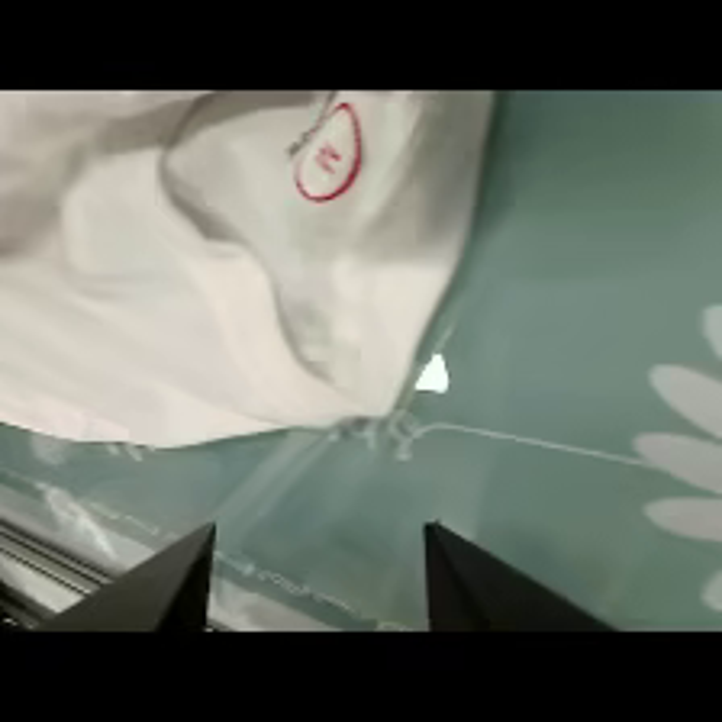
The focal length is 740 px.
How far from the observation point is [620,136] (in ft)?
0.531

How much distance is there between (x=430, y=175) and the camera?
18.7 centimetres

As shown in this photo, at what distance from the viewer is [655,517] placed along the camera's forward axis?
216 millimetres

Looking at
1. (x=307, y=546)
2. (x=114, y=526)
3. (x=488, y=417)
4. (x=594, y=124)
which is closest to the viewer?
(x=594, y=124)

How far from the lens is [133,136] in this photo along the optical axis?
245mm

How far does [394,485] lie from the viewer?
0.280 meters

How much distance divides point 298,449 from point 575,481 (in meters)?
0.117

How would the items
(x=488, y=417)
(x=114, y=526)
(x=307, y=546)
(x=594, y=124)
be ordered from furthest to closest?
(x=114, y=526) → (x=307, y=546) → (x=488, y=417) → (x=594, y=124)

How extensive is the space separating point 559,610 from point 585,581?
0.120 metres

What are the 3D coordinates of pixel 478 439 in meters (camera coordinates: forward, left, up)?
(0.240, -0.054, -0.013)

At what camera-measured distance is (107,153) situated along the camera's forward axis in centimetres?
25.8

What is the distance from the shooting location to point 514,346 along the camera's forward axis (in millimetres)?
211

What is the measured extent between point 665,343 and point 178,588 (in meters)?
0.130

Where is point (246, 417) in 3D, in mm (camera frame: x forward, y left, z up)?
(298, 27, -6)

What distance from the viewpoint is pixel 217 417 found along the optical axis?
1.018 feet

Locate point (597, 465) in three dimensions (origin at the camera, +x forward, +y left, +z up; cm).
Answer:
(21.8, -8.4, -1.9)

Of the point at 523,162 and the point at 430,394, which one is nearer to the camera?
the point at 523,162

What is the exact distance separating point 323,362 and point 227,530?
6.33 inches

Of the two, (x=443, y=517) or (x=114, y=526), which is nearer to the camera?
(x=443, y=517)

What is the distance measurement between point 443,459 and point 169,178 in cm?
13.3

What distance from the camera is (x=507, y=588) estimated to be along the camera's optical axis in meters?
0.151

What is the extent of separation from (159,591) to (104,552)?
0.387 meters

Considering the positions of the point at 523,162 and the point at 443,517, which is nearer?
the point at 523,162
